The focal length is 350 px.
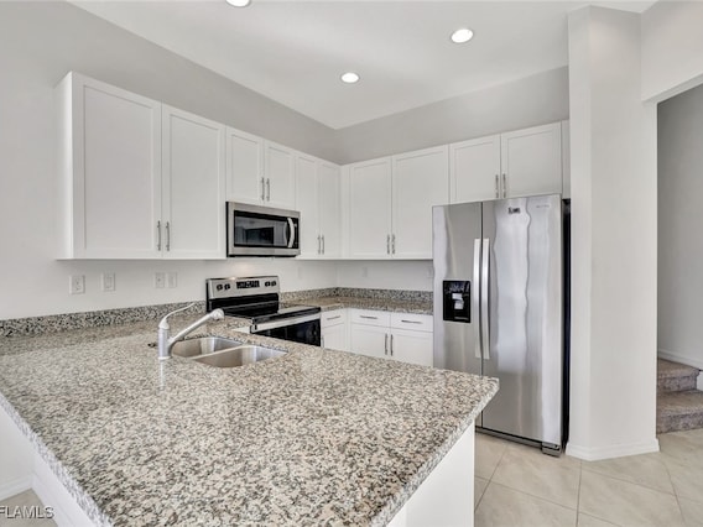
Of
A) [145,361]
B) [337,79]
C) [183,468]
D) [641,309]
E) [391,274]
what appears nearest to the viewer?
[183,468]

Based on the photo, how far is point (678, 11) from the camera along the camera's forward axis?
1.97m

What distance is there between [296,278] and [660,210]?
357 centimetres

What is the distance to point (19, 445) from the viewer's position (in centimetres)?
202

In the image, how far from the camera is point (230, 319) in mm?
2596

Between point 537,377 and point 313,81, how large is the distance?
2.98 metres

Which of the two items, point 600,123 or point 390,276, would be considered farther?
point 390,276

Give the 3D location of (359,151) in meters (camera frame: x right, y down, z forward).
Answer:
(0.10, -1.31, 4.13)

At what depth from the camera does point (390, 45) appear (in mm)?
2628

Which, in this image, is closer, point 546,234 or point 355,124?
point 546,234

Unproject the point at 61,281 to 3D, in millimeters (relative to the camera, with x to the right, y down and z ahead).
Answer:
(-1734, 108, 2178)

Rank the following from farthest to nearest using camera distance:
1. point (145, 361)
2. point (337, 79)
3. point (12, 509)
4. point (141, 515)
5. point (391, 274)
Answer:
point (391, 274) > point (337, 79) > point (12, 509) > point (145, 361) > point (141, 515)

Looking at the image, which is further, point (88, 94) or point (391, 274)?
point (391, 274)

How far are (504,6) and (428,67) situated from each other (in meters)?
0.79

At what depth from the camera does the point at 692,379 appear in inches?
112

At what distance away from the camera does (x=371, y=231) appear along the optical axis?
3590 mm

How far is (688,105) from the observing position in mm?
2957

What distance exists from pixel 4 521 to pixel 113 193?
1727mm

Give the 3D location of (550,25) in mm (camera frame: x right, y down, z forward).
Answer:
(1362, -1630, 2366)

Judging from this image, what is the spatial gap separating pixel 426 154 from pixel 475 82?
0.77m

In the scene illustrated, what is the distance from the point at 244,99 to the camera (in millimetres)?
3284

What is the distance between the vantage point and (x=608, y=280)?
2.17 m

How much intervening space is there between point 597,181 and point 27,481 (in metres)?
3.77
